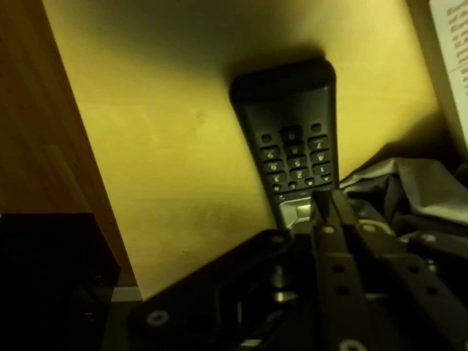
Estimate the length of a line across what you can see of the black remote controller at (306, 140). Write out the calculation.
Real size ~ 4.6 cm
Opposite edges: (252, 155), (336, 132)
Apparent size = sqrt((336 - 252)**2 + (155 - 132)**2) = 87 px
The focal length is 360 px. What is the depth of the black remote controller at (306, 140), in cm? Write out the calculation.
Distance = focal length * real size / apparent size = 360 * 4.6 / 87 = 19.0 cm
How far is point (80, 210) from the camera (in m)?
1.98
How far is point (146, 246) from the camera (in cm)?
30.0
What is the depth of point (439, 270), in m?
0.11
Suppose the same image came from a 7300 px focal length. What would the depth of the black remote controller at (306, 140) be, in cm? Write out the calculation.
Distance = focal length * real size / apparent size = 7300 * 4.6 / 87 = 386.0 cm
